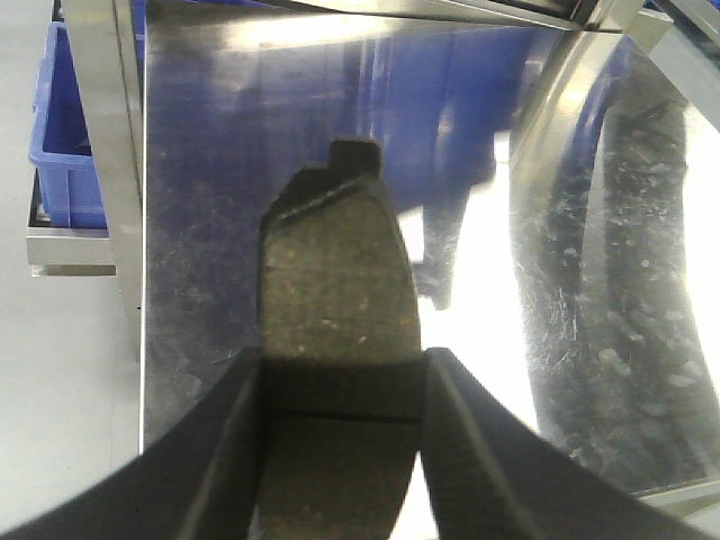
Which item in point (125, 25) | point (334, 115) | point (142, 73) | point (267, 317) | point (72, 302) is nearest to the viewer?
point (267, 317)

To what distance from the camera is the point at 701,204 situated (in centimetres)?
52.6

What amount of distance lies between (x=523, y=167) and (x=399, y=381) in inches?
17.59

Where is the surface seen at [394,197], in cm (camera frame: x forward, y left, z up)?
(46.0, -4.2, 4.1)

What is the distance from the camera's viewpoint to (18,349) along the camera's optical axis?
1.171 m

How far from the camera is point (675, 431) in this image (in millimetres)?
368

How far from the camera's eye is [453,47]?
2.089ft

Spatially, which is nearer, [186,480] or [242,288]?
[186,480]

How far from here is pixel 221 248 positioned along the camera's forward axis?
0.395m

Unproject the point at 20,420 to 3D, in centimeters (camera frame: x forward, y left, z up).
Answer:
(108.1, 62.2, -33.4)

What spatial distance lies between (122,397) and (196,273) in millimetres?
896

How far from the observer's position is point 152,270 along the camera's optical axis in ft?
1.221

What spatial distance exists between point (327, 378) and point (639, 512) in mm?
61

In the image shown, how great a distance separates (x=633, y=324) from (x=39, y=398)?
3.619 feet

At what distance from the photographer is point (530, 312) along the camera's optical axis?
1.341ft

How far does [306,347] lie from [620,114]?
0.603 metres

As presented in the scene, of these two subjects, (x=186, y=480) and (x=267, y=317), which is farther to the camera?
(x=267, y=317)

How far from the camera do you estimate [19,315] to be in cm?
121.9

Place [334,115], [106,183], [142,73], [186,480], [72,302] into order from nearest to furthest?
1. [186,480]
2. [334,115]
3. [142,73]
4. [106,183]
5. [72,302]

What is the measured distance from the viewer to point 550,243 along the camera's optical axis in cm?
45.8

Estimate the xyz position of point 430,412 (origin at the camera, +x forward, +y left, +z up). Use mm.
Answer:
(106, -16, -32)

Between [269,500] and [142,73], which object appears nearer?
[269,500]

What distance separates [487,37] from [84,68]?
45.9cm
